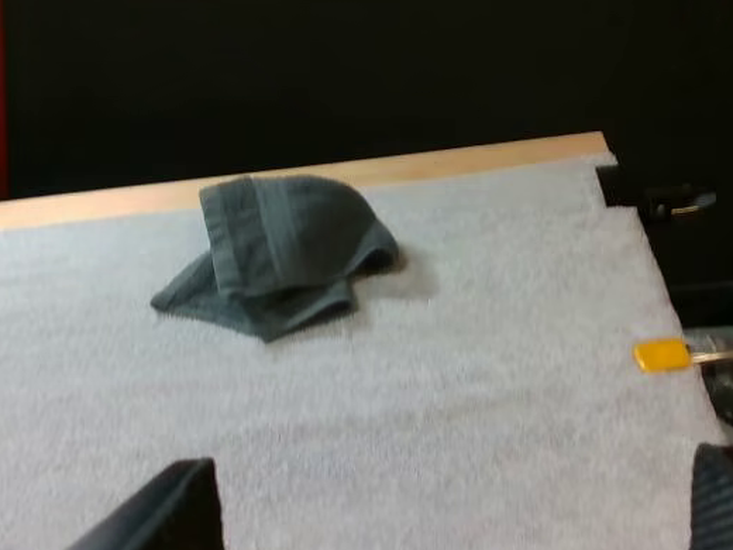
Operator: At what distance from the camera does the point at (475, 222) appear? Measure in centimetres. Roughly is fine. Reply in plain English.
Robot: The depth of the point at (475, 222) is 74 centimetres.
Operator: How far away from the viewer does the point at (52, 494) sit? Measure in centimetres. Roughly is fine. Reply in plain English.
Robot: In this image, the depth of the point at (52, 494) is roughly 59 centimetres.
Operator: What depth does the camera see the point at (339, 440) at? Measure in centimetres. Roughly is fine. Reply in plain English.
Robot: Along the camera's viewing axis, the point at (339, 440) is 57 centimetres out.
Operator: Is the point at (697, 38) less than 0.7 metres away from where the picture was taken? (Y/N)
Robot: N.
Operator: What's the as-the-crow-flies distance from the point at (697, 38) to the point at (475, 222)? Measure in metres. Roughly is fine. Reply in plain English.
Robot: distance from the point at (697, 38) to the point at (475, 222) is roughly 0.66 metres
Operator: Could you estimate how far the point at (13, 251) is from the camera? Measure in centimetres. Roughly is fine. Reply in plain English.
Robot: From the lens, the point at (13, 251) is about 83 centimetres away.
